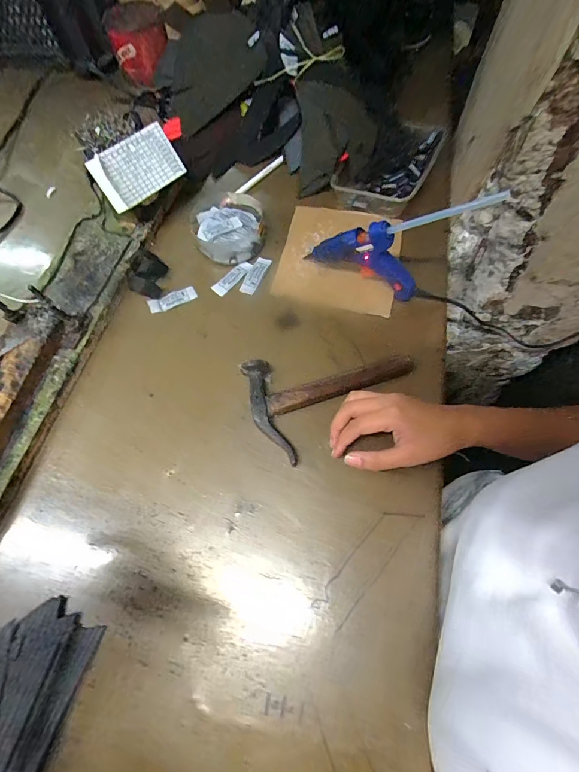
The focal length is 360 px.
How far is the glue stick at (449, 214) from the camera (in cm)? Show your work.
Opposite edges: (387, 232), (510, 194)
True span: about 12.5 cm
Span in the image = sqrt((510 - 387)^2 + (232 - 194)^2) = 129 px
Depth = focal length * true span / span in the image = 360 * 12.5 / 129 = 34.9 cm
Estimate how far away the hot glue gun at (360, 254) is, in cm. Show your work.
Opposite edges: (314, 246), (416, 293)
True span: about 13.3 cm
Span in the image = sqrt((416 - 314)^2 + (293 - 246)^2) = 112 px
Depth = focal length * true span / span in the image = 360 * 13.3 / 112 = 42.8 cm
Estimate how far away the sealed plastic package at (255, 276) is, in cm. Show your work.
Opposite edges: (265, 258), (245, 294)
True span: about 5.5 cm
Span in the image = sqrt((265 - 245)^2 + (294 - 258)^2) = 41 px
Depth = focal length * true span / span in the image = 360 * 5.5 / 41 = 48.3 cm
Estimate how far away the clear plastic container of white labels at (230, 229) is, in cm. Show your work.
Opposite edges: (230, 193), (230, 265)
True span: about 9.9 cm
Span in the image = 265 - 193 = 72 px
Depth = focal length * true span / span in the image = 360 * 9.9 / 72 = 49.5 cm
